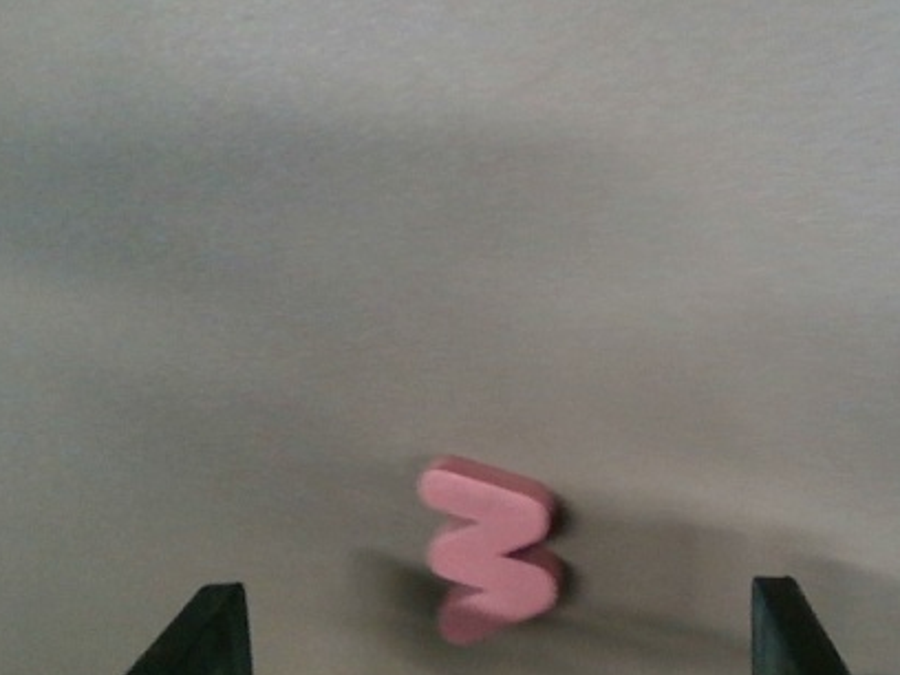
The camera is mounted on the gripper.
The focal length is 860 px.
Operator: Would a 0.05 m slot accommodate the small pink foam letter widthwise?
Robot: Yes
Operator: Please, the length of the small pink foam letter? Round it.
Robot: 0.03 m
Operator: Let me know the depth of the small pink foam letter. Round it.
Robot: 0.16 m
